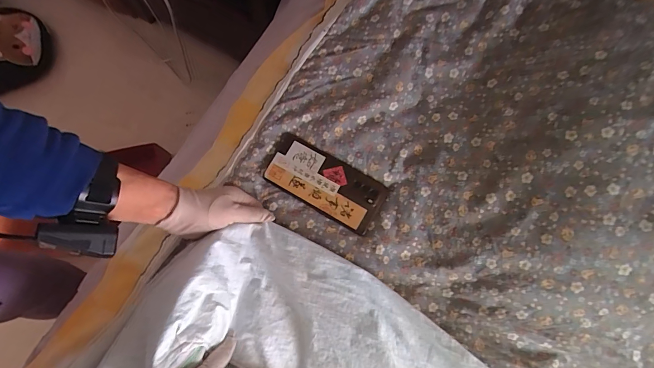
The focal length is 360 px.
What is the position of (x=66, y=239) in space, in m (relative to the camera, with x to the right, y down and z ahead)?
(-0.269, 0.057, 0.369)

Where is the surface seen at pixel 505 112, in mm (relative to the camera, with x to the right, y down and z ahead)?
(233, -94, 467)

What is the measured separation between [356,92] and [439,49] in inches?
5.34

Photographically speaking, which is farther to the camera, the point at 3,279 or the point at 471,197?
the point at 3,279

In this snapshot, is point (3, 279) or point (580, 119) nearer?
point (580, 119)

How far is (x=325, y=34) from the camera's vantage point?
53.7 cm

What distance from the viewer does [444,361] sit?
431 millimetres

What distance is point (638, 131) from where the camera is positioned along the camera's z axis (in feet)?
1.333

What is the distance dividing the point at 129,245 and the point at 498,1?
657 millimetres

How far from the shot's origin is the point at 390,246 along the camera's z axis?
0.482 metres

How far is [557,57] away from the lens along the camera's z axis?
1.491 ft

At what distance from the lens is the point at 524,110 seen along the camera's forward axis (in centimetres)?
45.6

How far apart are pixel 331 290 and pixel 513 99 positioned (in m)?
0.342

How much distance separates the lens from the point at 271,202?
0.512 metres

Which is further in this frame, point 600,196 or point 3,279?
point 3,279

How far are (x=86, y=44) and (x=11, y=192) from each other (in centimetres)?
115.4

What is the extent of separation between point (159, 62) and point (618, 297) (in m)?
1.294

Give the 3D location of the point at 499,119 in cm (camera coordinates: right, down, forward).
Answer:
(22.6, -8.4, 46.9)

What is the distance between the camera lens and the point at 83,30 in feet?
4.021

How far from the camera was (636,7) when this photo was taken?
0.447 m

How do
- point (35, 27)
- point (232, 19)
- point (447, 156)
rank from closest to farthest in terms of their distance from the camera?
1. point (447, 156)
2. point (232, 19)
3. point (35, 27)

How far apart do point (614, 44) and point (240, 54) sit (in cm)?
86.3

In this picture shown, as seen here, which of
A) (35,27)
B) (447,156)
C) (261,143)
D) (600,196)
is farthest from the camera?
(35,27)
